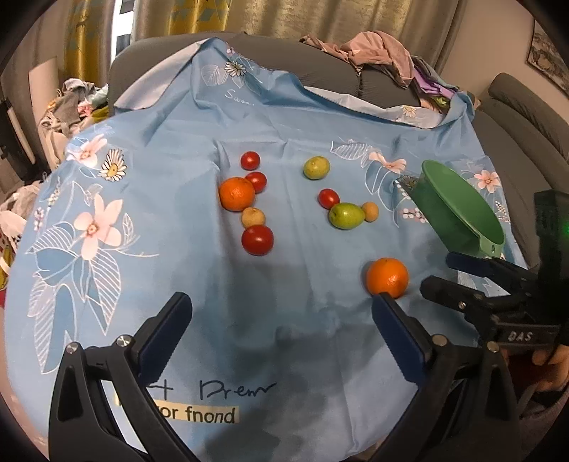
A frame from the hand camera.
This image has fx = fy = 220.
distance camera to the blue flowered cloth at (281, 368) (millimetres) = 131
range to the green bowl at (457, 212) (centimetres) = 21.6
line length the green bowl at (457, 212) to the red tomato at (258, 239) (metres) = 0.250
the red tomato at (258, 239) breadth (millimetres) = 31
